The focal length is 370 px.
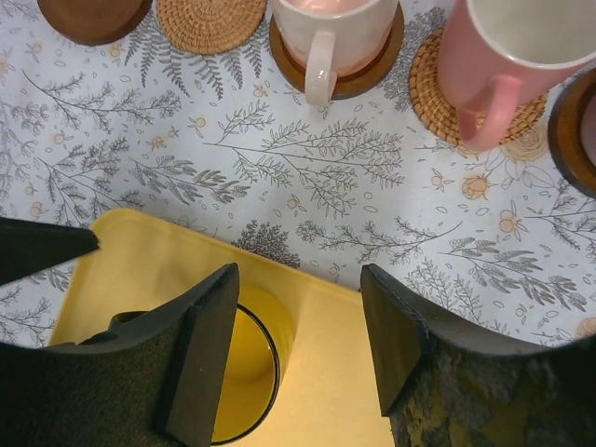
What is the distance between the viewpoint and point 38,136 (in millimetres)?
330

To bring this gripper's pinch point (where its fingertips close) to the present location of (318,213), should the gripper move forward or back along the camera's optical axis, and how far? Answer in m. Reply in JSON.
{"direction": "forward", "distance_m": 0.150}

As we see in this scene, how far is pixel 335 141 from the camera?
300 mm

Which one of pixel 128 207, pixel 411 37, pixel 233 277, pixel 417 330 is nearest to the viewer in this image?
pixel 417 330

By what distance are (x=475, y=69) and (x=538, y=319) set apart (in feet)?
0.64

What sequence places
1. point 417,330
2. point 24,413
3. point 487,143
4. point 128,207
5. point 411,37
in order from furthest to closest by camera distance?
point 128,207, point 411,37, point 487,143, point 417,330, point 24,413

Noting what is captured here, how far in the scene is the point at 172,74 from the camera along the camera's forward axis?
0.32m

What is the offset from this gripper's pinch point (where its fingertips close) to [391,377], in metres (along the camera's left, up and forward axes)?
(-0.026, -0.024, -0.047)

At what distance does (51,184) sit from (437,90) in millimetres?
343

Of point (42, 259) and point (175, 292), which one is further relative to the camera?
point (175, 292)

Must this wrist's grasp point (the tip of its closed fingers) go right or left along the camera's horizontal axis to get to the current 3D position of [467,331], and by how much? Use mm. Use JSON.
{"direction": "right", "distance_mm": 37}

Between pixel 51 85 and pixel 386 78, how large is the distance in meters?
0.30

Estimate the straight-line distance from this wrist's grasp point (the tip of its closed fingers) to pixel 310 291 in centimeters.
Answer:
14.8

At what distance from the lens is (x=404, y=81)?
0.30 metres

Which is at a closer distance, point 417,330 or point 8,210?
point 417,330

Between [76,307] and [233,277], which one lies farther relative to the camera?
[76,307]

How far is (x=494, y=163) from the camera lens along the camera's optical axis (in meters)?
0.28

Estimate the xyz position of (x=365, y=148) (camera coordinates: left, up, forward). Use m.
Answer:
(-0.052, 0.064, 0.297)

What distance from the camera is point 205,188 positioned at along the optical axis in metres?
0.31

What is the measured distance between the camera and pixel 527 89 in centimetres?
20.4

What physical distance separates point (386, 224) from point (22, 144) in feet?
1.10

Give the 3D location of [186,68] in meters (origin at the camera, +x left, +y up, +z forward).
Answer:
(0.100, 0.140, 0.317)

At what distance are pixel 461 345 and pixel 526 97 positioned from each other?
0.21m

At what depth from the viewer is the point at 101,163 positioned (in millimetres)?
322

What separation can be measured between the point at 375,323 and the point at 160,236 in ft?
0.78

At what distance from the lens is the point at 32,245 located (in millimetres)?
147

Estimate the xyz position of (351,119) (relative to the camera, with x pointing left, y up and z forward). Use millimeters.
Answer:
(-41, 89, 299)
